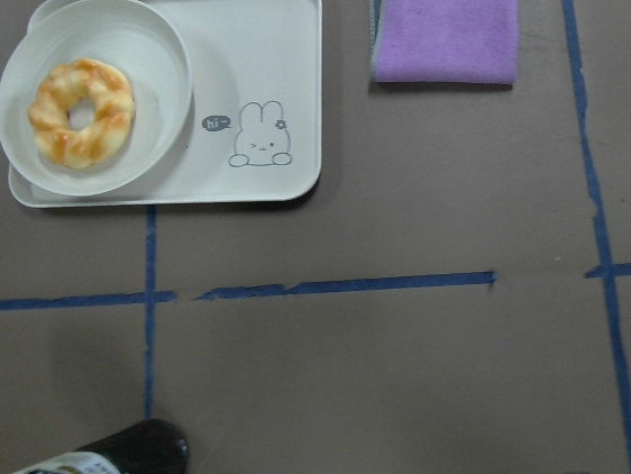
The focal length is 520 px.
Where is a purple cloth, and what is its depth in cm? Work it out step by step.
Position in the image: (445, 25)
Endpoints: (372, 20), (517, 20)
Apparent span = 517 − 372 = 145 px
True span ≈ 13.2 cm
Depth = focal length × true span / apparent span = 520 × 13.2 / 145 = 47.3 cm
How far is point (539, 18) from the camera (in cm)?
47.2
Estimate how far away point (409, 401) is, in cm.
42.4
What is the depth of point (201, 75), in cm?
50.6
